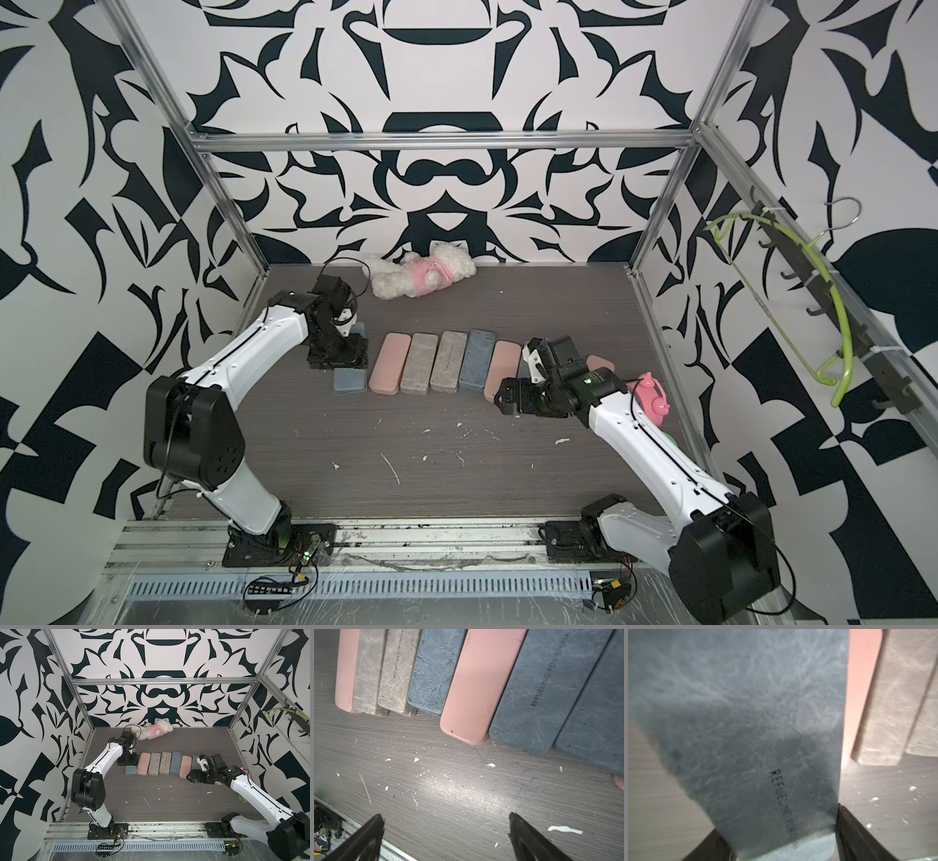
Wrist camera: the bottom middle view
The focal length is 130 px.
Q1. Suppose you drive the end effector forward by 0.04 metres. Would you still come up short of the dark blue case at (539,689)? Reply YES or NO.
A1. YES

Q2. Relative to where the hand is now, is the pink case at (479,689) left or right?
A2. right

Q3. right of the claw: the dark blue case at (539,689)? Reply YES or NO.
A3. YES

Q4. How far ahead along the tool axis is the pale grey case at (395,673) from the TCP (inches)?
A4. 7.1

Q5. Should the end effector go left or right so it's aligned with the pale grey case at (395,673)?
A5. left

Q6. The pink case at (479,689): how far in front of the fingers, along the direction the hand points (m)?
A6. 0.114

